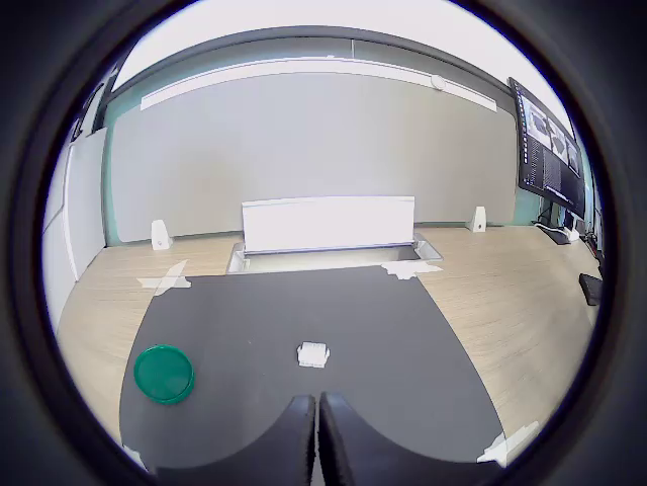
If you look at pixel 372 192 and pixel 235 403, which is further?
pixel 372 192

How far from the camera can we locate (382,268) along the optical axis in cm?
42.2

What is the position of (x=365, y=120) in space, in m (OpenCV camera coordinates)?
(0.067, -0.224, 0.442)

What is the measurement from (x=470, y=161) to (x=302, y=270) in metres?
0.40

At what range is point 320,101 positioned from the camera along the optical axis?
1.373 ft

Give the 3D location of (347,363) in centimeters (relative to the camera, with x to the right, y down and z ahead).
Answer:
(2.0, 10.9, 25.8)

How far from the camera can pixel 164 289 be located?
36.4cm

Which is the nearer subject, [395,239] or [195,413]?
[195,413]

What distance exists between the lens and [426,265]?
429mm

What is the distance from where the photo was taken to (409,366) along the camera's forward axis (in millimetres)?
250

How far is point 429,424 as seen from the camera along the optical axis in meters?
0.18

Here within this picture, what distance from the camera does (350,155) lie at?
0.47 m

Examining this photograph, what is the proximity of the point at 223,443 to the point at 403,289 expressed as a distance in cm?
30.7

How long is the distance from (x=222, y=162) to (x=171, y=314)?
0.903ft

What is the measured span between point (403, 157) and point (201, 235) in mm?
418

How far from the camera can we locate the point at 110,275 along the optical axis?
0.39 meters

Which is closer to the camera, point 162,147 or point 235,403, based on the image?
point 235,403
